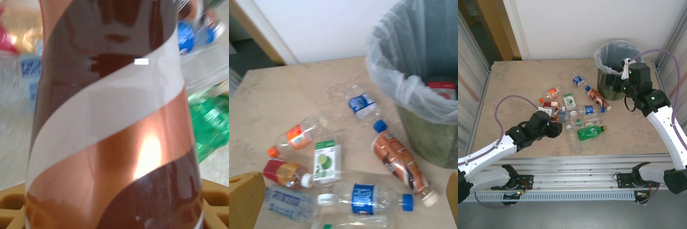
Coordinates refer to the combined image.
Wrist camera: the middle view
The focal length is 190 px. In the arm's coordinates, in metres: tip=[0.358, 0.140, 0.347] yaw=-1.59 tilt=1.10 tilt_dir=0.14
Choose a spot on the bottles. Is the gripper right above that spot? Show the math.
Bottles: pixel (396, 163)
Where the gripper would land: (408, 227)
Gap right in the image ≈ -0.003 m
Gap up in the image ≈ 0.107 m
Image right, in the arm's axes = (cos(yaw), sin(yaw)) = (cos(-1.59), sin(-1.59)) = (-0.019, -1.000)
Image up, in the arm's axes = (-sin(yaw), cos(yaw)) = (1.000, -0.019)
Move = gap right × image right + gap up × image up = -0.003 × (-0.019, -1.000) + 0.107 × (1.000, -0.019) = (0.107, 0.001) m
Goal = tip + move = (0.358, 0.140) + (0.107, 0.001) = (0.465, 0.141) m
Distance to move = √(0.107² + 0.001²) = 0.107 m
Lined up (within 0.02 m)? 0.107 ≥ 0.02, so no
